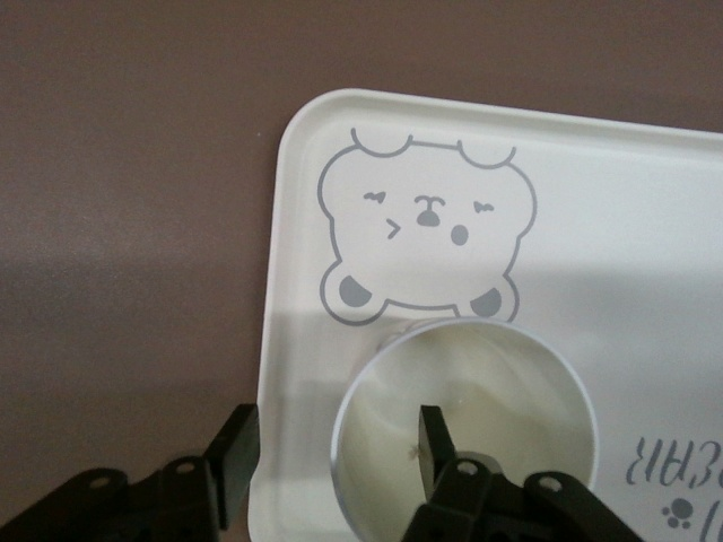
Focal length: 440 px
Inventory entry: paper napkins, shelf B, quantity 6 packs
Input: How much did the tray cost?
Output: The photo can't tell that.
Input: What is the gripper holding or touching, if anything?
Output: One jaw reaches over the open cup and the other is outside it, but the gripper doesn't clearly seem to be holding anything.
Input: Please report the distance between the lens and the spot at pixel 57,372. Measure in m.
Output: about 0.196 m
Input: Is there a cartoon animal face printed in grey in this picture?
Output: Yes, a grey outline of a cartoon animal face is printed there.
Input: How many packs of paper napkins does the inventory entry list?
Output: The entry lists 6 packs of paper napkins.
